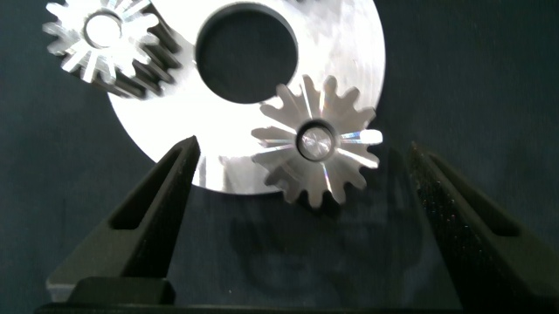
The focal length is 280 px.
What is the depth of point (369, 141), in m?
0.105
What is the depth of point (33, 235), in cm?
13.8
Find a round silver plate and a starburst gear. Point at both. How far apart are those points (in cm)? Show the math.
Round silver plate: at (334, 26), depth ~ 14.3 cm
Starburst gear: at (313, 157), depth ~ 10.8 cm
Gap in the image plane ~ 6.8 cm
Depth gap = 14.3 - 10.8 = 3.5 cm
Distance = sqrt(gap in the image plane**2 + depth gap**2) = sqrt(6.8**2 + 3.5**2) = 7.6 cm
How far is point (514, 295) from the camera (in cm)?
6.6
